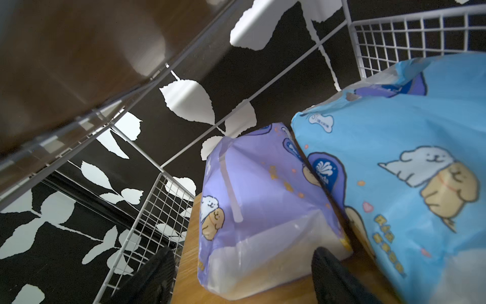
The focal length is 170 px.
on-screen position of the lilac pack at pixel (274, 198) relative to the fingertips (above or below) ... above
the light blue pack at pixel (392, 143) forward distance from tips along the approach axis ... 1.9 centimetres
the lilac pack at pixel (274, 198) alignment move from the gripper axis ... right 2.0 centimetres; up 1.9 centimetres
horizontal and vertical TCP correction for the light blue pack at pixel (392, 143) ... right 7.7 centimetres; up 5.5 centimetres
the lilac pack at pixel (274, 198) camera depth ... 10.4 centimetres
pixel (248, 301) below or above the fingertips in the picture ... below
